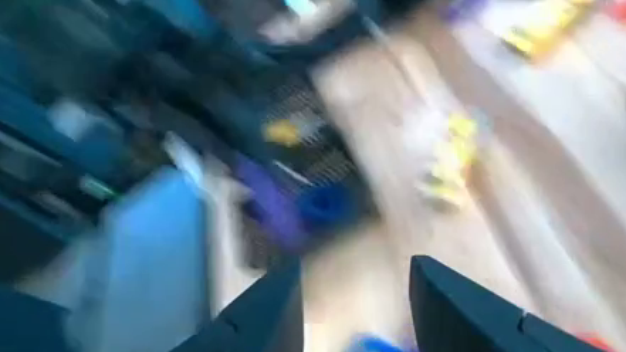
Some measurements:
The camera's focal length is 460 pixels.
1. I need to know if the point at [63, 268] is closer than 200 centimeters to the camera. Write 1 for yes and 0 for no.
0
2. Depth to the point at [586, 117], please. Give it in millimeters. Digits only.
406
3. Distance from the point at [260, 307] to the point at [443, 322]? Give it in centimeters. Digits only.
3.4
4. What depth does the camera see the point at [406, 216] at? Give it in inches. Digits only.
18.1
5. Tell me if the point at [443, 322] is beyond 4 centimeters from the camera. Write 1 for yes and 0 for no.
1
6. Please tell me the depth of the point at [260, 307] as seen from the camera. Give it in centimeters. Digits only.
7.6
